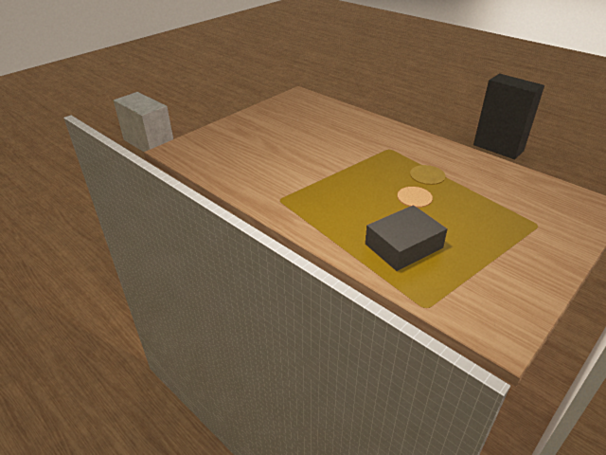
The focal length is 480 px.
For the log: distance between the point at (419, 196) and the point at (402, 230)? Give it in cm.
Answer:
22.9
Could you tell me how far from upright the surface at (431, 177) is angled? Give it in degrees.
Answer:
90
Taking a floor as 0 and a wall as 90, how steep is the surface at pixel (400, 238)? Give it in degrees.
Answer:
0
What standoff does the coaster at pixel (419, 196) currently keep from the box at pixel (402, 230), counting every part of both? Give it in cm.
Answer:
7.0
